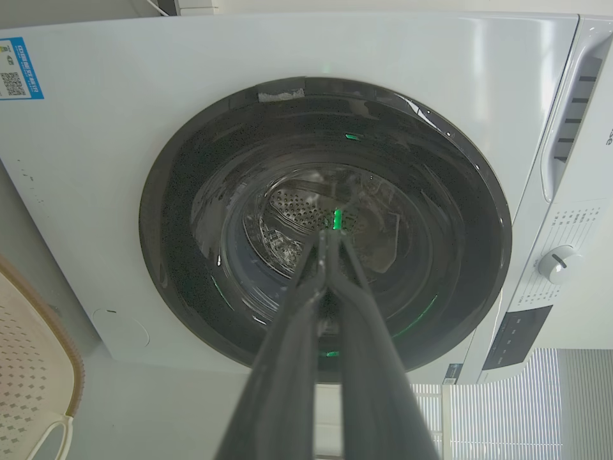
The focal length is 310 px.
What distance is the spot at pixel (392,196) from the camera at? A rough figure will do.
~16 in
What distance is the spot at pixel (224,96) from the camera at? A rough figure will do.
~14 in
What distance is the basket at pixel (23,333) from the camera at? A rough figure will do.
~17 in
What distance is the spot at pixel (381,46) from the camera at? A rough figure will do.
~12 in
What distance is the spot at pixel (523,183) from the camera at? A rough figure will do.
~14 in
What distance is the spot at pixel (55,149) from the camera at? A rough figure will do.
~17 in
